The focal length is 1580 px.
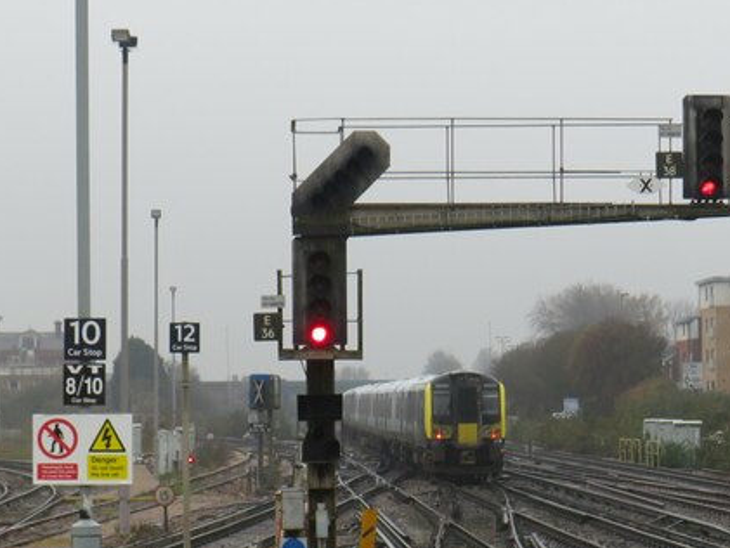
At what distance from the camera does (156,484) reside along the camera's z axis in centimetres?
4453

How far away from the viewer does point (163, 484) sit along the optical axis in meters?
43.0

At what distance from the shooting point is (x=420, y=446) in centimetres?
4211

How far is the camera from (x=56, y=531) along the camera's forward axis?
104 ft

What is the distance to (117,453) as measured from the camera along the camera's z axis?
11.4 m

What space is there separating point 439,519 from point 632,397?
48583mm

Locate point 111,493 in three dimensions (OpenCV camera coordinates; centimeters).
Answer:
(-633, 550, 3962)

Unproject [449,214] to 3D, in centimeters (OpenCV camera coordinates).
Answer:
(86, -60, 1598)

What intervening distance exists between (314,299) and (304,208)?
2.91 ft

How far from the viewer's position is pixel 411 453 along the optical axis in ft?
149

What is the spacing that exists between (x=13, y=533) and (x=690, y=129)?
19.4 m

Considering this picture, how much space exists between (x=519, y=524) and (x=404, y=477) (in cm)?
1712

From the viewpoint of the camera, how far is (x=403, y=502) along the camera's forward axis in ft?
122

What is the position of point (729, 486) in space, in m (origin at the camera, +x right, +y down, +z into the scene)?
(10.03, 5.85, 43.17)

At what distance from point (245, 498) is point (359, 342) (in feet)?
83.9

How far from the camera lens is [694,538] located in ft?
89.2

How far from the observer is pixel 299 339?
15.4 m
